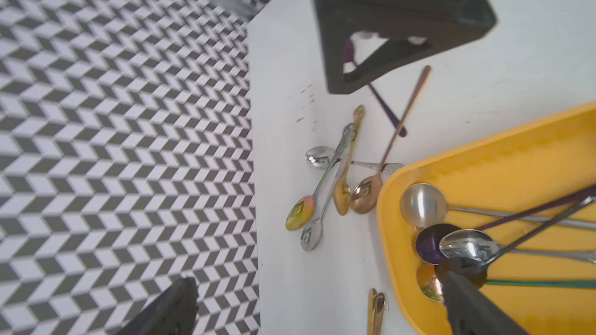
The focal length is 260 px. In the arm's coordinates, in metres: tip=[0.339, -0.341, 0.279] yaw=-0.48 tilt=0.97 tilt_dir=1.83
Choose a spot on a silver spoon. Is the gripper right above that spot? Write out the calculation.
Silver spoon: pixel (467, 242)
Going straight down, the gripper lands at: (474, 218)
Offset right in the picture ≈ -0.003 m
Offset up in the picture ≈ -0.020 m
Picture right, in the arm's axes = (cos(yaw), sin(yaw)) = (cos(-0.48), sin(-0.48)) = (0.887, -0.462)
Picture up, in the arm's axes = (-sin(yaw), cos(yaw)) = (0.462, 0.887)
Move = offset right × picture right + offset up × picture up = -0.003 × (0.887, -0.462) + (-0.020) × (0.462, 0.887) = (-0.012, -0.016) m
New position = tip + move = (0.339, -0.341) + (-0.012, -0.016) = (0.327, -0.357) m
Length of the move = √((-0.012)² + (-0.016)²) = 0.02000 m
Lined up (within 0.02 m)? 0.02000 ≥ 0.02, so no
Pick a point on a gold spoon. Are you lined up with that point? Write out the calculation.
Gold spoon: pixel (364, 195)
Going straight down, the gripper lands at: (474, 218)
Offset right in the picture ≈ -0.130 m
Offset up in the picture ≈ 0.020 m
Picture right, in the arm's axes = (cos(yaw), sin(yaw)) = (cos(-0.48), sin(-0.48)) = (0.887, -0.462)
Picture up, in the arm's axes = (-sin(yaw), cos(yaw)) = (0.462, 0.887)
Move = offset right × picture right + offset up × picture up = -0.130 × (0.887, -0.462) + 0.020 × (0.462, 0.887) = (-0.106, 0.078) m
New position = tip + move = (0.339, -0.341) + (-0.106, 0.078) = (0.233, -0.263) m
Length of the move = √((-0.106)² + 0.078²) = 0.132 m
Lined up (within 0.02 m)? 0.132 ≥ 0.02, so no
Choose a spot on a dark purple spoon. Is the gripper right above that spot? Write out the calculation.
Dark purple spoon: pixel (390, 112)
Going straight down, the gripper lands at: (474, 218)
Offset right in the picture ≈ -0.087 m
Offset up in the picture ≈ 0.128 m
Picture right, in the arm's axes = (cos(yaw), sin(yaw)) = (cos(-0.48), sin(-0.48)) = (0.887, -0.462)
Picture up, in the arm's axes = (-sin(yaw), cos(yaw)) = (0.462, 0.887)
Move = offset right × picture right + offset up × picture up = -0.087 × (0.887, -0.462) + 0.128 × (0.462, 0.887) = (-0.018, 0.154) m
New position = tip + move = (0.339, -0.341) + (-0.018, 0.154) = (0.321, -0.187) m
Length of the move = √((-0.018)² + 0.154²) = 0.155 m
Lined up (within 0.02 m)? 0.155 ≥ 0.02, so no
